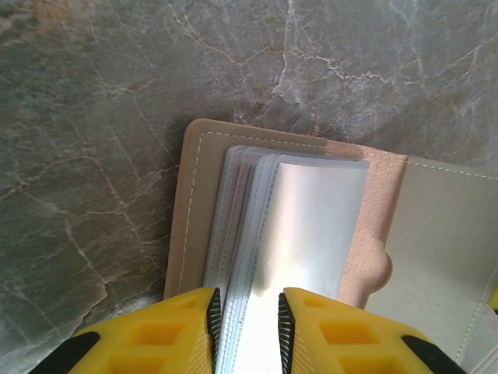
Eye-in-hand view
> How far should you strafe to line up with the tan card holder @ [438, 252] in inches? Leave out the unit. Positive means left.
-3.2
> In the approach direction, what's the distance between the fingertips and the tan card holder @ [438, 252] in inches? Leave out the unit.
1.5
